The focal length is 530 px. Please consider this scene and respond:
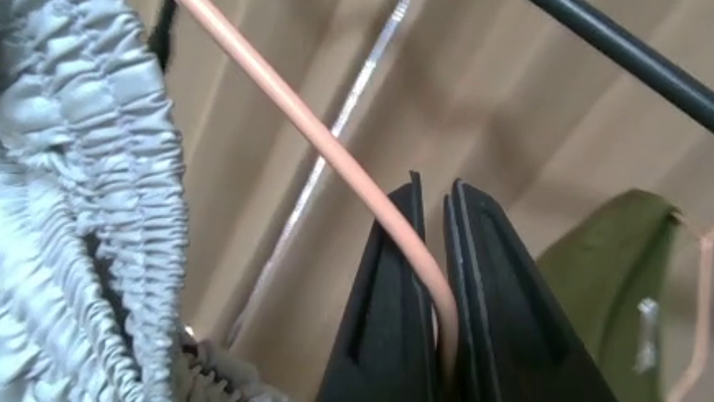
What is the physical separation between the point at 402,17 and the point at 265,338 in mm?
743

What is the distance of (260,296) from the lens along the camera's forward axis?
1.087m

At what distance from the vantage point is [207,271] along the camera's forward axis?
110.9 centimetres

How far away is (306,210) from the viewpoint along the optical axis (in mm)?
915

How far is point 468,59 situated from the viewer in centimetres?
68.2

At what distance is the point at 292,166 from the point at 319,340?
0.374 m

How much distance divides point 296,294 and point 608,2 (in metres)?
0.716

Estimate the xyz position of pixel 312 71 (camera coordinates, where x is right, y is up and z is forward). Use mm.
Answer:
(-62, 187, 790)

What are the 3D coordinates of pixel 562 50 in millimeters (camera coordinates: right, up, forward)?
(244, 179, 622)

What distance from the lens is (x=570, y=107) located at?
0.641 meters

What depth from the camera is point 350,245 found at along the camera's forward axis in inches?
35.54

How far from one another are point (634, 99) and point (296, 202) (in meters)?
0.550

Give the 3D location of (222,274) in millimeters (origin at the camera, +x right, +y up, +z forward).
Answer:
(-269, -150, 1097)

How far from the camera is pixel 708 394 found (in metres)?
0.718

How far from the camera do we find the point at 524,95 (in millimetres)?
667

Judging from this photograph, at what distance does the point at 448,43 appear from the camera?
2.233ft

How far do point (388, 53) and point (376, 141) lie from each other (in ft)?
0.422

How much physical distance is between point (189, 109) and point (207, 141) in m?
0.081
